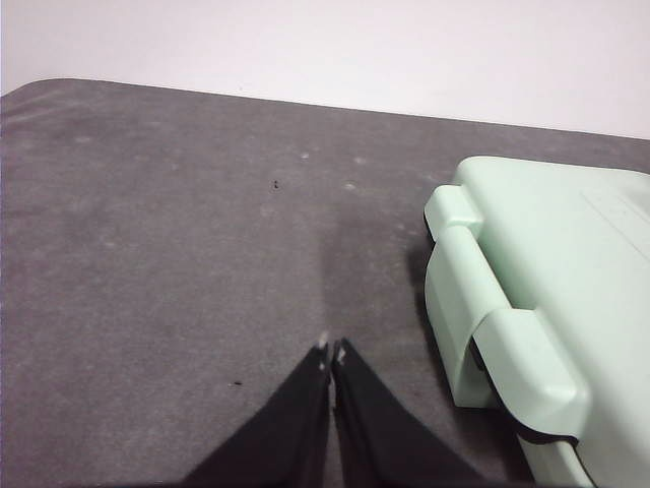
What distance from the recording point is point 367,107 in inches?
27.47

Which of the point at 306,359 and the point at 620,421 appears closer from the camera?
the point at 306,359

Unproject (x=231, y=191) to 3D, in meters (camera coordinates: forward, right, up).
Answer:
(0.431, -0.095, 0.050)

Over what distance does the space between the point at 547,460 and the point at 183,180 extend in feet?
1.213

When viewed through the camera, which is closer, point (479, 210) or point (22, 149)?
point (479, 210)

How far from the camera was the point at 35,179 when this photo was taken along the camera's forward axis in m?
0.405

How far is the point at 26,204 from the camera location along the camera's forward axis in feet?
1.217

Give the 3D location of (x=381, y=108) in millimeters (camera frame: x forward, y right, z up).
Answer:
(700, 74, 207)

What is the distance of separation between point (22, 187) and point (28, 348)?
199 mm

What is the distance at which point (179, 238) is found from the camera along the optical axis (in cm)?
35.8

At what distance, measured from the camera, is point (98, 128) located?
20.25 inches

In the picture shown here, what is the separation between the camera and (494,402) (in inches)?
9.75

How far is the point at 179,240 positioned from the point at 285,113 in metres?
0.336

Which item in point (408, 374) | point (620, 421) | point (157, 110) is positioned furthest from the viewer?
point (157, 110)

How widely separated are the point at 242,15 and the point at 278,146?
22.0 centimetres

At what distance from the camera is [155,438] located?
219mm

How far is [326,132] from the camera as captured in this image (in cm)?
59.3
